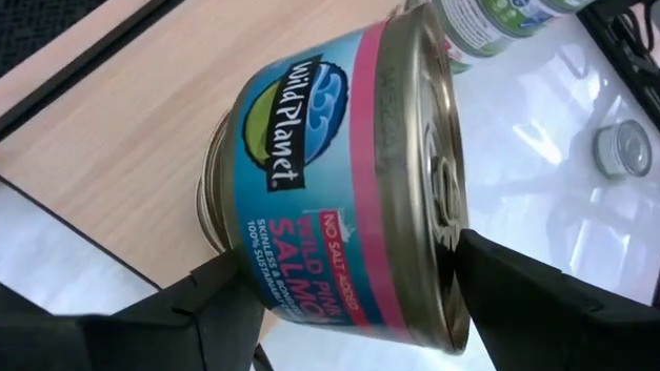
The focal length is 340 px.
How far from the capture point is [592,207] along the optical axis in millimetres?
507

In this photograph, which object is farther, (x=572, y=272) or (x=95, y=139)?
(x=572, y=272)

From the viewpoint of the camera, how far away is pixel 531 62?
0.488 meters

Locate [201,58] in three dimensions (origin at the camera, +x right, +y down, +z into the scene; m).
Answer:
(-0.097, -0.096, 0.256)

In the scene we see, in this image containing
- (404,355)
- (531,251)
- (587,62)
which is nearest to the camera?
(404,355)

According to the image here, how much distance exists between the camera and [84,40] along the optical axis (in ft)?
0.793

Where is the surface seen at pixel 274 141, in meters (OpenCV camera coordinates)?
(-0.013, -0.010, 0.079)

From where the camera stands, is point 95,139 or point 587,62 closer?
point 95,139

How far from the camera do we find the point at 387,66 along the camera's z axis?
0.235 feet

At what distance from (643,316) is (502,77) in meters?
0.472

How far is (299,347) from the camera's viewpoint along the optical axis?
0.309 metres

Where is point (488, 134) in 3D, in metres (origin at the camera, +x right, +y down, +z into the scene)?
(0.203, -0.066, 0.435)

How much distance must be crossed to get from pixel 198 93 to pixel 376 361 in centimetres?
29.7

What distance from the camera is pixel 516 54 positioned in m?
0.476

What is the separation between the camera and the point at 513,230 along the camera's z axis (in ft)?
1.420

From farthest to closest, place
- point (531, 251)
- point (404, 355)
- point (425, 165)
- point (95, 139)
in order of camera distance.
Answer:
point (531, 251), point (404, 355), point (95, 139), point (425, 165)

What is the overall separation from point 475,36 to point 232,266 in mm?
254

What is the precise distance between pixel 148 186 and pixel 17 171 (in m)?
0.072

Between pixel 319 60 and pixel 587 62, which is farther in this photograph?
pixel 587 62

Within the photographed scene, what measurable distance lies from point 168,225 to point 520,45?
0.508 meters

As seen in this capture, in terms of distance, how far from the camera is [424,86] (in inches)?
3.08

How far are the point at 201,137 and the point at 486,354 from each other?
0.392 m

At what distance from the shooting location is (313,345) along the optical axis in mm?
314
